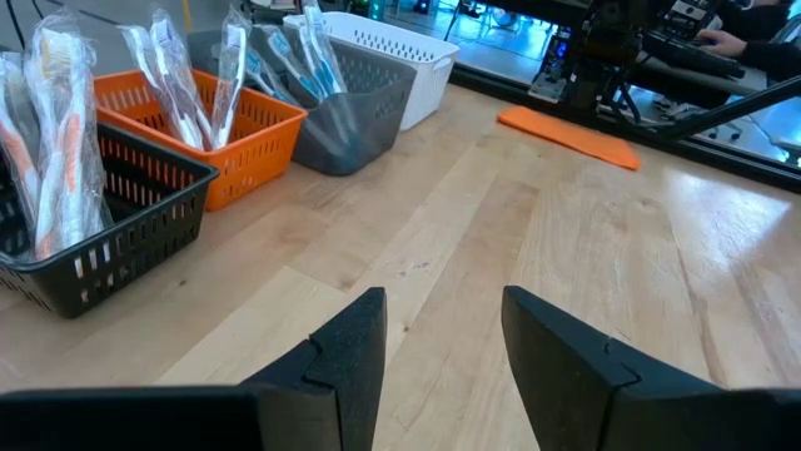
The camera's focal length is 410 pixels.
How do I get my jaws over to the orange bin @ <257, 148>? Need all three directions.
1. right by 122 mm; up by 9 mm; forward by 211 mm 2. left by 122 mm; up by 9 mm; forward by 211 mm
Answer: 2
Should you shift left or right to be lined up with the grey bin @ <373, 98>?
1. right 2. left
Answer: 2
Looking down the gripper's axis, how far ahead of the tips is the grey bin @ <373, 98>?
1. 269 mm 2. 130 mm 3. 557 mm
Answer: 1
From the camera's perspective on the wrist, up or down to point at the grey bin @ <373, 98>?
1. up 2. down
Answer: 1
